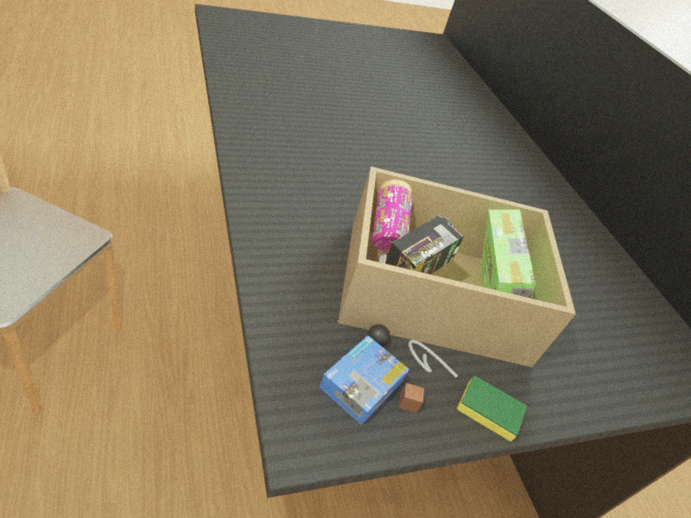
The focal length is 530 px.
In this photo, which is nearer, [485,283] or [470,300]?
[470,300]

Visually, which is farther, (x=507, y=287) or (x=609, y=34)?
(x=609, y=34)

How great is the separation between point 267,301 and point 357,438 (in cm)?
31.6

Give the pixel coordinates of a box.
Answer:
(426, 247)

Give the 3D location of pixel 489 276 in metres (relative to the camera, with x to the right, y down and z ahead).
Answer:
(0.298, 0.037, 1.093)

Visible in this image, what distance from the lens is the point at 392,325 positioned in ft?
3.333

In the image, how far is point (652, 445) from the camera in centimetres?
135.5

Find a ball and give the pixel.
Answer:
[379,334]

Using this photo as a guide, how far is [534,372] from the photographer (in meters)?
1.049

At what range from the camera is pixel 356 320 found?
101.9 centimetres

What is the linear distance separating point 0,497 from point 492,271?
148.1 cm

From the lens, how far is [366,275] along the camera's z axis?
93.2cm

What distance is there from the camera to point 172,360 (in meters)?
1.899

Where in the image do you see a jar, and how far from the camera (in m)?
(391, 214), 1.023 m

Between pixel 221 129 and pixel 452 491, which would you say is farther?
pixel 452 491

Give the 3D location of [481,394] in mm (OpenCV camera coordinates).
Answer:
(244, 244, 949)

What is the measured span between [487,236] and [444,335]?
0.828 feet

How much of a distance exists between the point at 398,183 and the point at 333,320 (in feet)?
1.001

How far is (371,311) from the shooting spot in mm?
995

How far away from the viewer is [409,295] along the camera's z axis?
37.59 inches
